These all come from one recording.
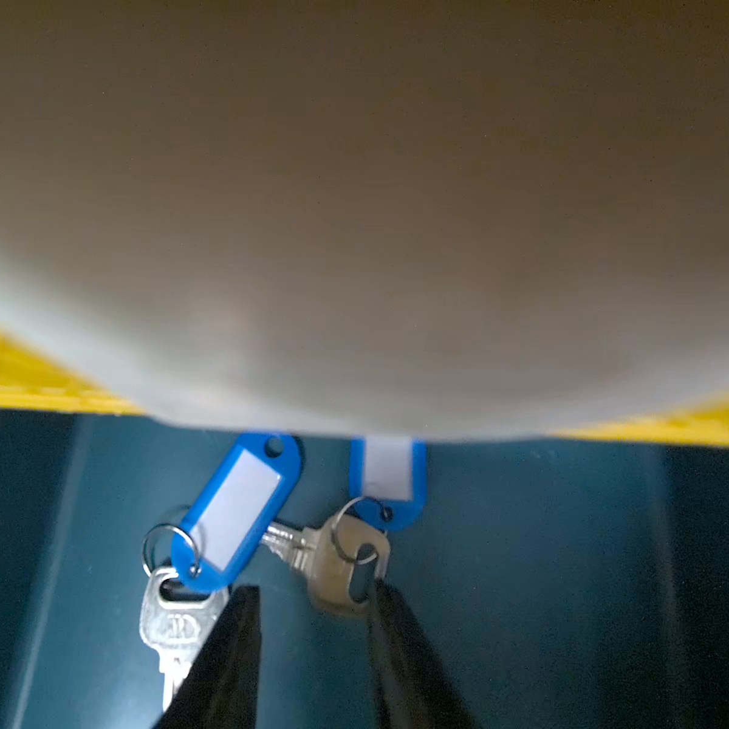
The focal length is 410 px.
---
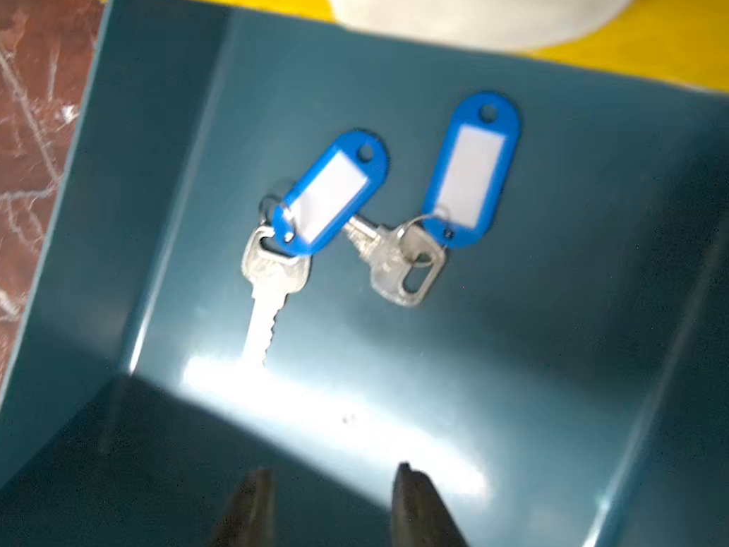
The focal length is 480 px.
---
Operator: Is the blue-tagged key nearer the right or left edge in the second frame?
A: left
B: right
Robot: B
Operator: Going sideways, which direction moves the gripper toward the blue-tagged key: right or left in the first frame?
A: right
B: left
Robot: B
